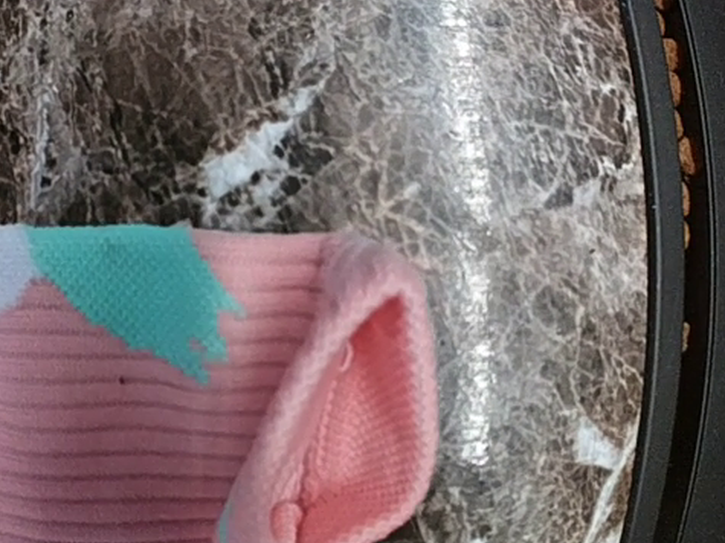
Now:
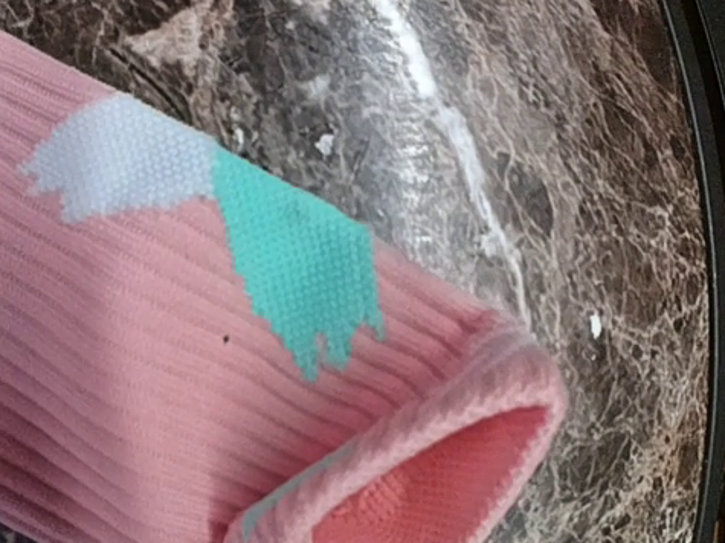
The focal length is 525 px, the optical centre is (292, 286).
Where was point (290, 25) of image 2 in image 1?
out of view
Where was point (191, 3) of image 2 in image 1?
out of view
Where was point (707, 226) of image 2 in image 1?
out of view
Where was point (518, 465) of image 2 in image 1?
moved
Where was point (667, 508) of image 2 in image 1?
[573, 36]
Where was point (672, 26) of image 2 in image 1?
out of view
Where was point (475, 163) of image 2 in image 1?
out of view
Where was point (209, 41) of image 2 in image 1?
out of view
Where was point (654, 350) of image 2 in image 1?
out of view
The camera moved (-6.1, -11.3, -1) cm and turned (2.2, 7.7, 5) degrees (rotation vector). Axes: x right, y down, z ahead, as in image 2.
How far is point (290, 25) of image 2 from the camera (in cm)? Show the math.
Same point in image 1: out of view, so can't triangulate
Depth by eye ≈ 9.4 cm
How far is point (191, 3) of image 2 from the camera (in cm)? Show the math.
Same point in image 1: out of view, so can't triangulate
Depth by eye ≈ 9.2 cm
